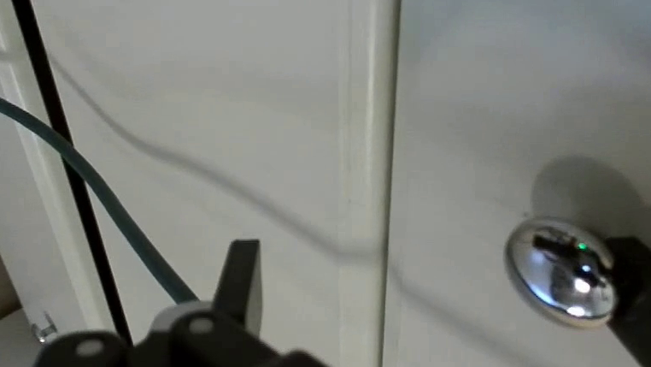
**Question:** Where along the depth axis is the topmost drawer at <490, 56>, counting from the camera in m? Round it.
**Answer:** approx. 0.17 m

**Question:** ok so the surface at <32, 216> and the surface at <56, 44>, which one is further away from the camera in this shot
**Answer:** the surface at <32, 216>

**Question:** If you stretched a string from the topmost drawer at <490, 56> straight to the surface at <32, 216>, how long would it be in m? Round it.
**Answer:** approx. 0.47 m

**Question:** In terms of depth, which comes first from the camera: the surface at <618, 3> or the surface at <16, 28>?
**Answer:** the surface at <618, 3>

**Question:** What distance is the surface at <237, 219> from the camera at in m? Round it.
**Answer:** approx. 0.31 m

